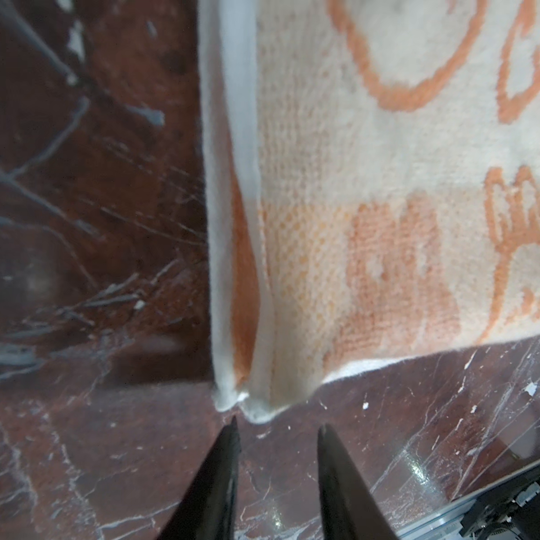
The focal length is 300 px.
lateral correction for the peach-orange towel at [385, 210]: Right
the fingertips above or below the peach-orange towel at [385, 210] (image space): Below
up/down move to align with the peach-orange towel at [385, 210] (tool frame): Up by 0.065 m
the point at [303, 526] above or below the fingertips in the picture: Below
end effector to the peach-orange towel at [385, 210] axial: 0.016 m
